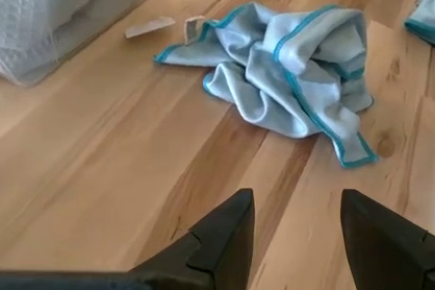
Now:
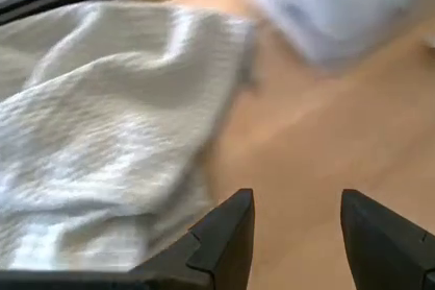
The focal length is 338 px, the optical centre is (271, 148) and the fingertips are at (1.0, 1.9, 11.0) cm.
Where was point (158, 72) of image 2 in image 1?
out of view
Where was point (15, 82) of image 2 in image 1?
out of view
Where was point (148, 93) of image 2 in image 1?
out of view
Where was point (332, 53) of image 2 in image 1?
[29, 65]
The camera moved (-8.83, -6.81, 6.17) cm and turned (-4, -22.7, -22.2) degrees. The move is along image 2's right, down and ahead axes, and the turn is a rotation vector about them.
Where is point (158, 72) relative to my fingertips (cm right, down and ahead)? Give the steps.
Match in image 1: out of view, so can't triangulate
Depth ≈ 24.3 cm
Right of the camera = (x - centre x) × depth / focal length = (158 - 271) × 24.3 / 338 = -8.1 cm
Down from the camera = (y - centre y) × depth / focal length = (72 - 148) × 24.3 / 338 = -5.5 cm
Offset = (right, down, depth) - fingertips = (-8.1, -5.5, 24.3) - (1.0, 1.9, 11.0) = (-9.1, -7.4, 13.3) cm
Would the fingertips close on that exact spot? no
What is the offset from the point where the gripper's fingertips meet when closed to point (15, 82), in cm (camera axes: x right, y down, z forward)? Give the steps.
Match in image 1: out of view, so can't triangulate
Depth ≈ 23.9 cm
Right of the camera ≈ -18.4 cm
Down from the camera ≈ -4.7 cm
Offset = (right, down, depth) - fingertips = (-18.4, -4.7, 23.9) - (1.0, 1.9, 11.0) = (-19.4, -6.6, 12.9) cm
Would the fingertips close on that exact spot? no
